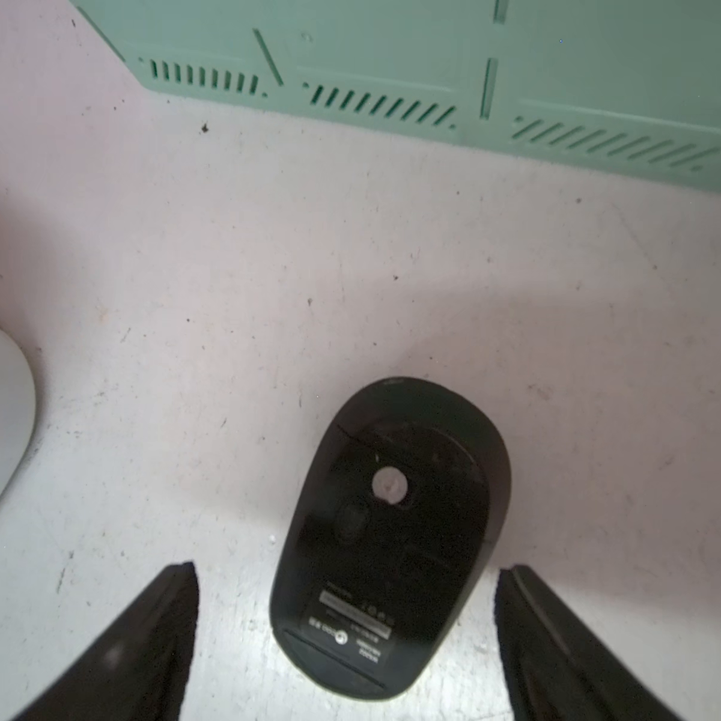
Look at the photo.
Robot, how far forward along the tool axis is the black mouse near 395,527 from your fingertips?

1.0 inches

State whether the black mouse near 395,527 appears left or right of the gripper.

right

